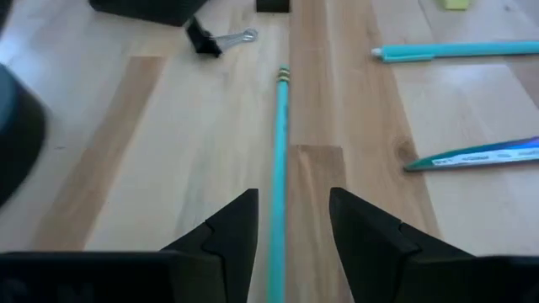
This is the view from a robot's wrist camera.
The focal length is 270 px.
* **TCP advance needed to reach the teal pen located at column 392, row 54:** 12 cm.
* **required lateral move for the teal pen located at column 392, row 54:** Right.
* **wrist-cam vertical offset from the tool axis to the teal pen located at column 392, row 54:** Up by 6 cm.
